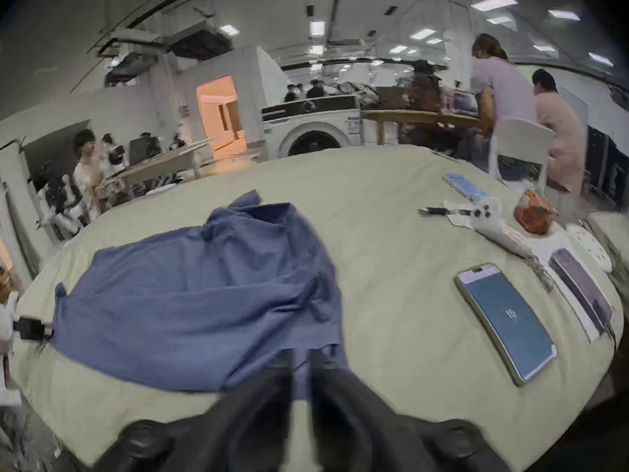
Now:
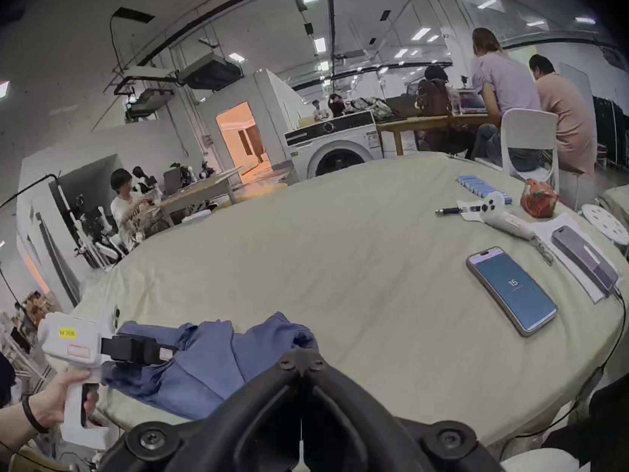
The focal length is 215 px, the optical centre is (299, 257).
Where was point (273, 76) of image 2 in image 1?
[262, 54]
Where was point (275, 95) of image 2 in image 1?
[260, 72]
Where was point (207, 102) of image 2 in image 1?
[190, 72]
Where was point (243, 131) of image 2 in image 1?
[223, 106]
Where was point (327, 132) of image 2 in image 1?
[306, 112]
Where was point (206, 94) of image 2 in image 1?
[190, 63]
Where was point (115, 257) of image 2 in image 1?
[74, 231]
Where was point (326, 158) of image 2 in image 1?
[301, 139]
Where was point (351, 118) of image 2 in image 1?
[334, 101]
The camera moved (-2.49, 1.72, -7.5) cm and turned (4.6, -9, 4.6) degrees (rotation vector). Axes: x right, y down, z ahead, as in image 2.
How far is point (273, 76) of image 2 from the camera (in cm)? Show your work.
In image 1: (262, 54)
Lens distortion: too large to triangulate
Estimated depth ~ 477.6 cm
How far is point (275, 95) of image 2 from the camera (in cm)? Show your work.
In image 1: (260, 72)
Lens distortion: too large to triangulate
Estimated depth ~ 483.8 cm
